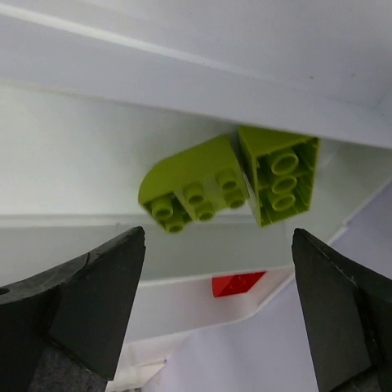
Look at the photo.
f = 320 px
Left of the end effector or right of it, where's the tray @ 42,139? Left, no doubt.
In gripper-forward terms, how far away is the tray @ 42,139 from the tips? Still 0.5 in.
